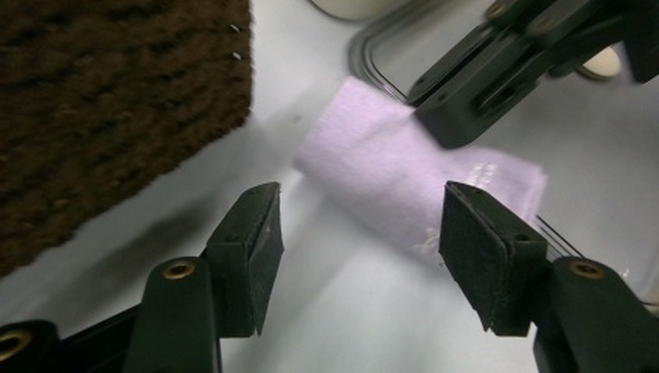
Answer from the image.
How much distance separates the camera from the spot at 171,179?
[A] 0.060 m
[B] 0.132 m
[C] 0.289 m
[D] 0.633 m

B

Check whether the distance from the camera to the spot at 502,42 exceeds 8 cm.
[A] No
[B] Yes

B

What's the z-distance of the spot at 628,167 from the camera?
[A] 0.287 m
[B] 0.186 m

B

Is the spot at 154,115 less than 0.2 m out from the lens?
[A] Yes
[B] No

A

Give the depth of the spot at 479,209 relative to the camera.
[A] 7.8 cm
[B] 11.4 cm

A

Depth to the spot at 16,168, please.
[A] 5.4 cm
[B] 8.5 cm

B

